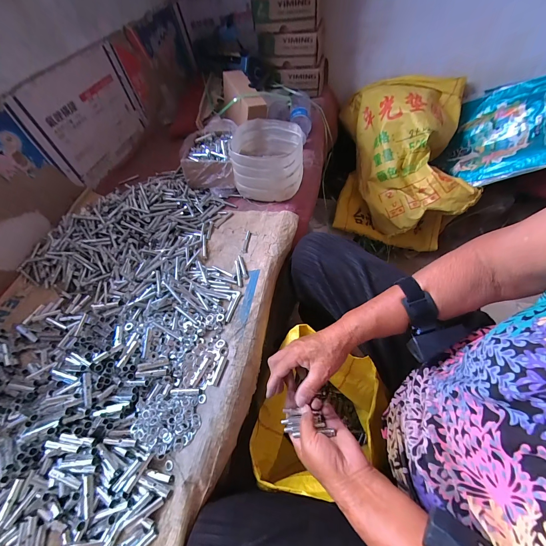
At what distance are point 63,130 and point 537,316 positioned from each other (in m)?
0.89

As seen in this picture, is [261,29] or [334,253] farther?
[261,29]

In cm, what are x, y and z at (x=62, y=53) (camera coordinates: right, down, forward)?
(-46.7, -48.6, 59.1)

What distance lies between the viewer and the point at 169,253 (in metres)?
0.55

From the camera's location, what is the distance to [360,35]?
763 millimetres

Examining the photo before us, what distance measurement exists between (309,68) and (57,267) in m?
0.88

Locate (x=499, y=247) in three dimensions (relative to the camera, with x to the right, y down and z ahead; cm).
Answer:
(25.8, -2.9, 30.4)

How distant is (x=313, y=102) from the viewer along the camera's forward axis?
2.733 ft

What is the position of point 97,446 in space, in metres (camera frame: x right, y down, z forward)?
(-0.228, 0.225, 0.345)

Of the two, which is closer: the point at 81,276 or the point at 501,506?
the point at 501,506

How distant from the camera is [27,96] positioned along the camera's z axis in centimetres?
53.9

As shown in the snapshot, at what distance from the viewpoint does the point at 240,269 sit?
0.52m

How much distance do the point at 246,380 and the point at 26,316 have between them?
43.9cm

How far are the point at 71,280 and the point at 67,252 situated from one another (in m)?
0.06

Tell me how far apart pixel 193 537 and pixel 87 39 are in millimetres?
979

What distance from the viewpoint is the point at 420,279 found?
36.3 centimetres

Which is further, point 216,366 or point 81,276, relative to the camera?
point 81,276

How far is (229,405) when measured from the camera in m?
0.38

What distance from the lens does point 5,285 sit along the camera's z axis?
20.99 inches

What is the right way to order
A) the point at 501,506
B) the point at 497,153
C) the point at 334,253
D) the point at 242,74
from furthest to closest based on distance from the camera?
the point at 497,153 → the point at 242,74 → the point at 334,253 → the point at 501,506

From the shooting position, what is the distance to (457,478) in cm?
26.4

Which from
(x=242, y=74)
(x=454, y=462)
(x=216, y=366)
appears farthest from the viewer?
(x=242, y=74)

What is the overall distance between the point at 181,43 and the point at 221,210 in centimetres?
74.7
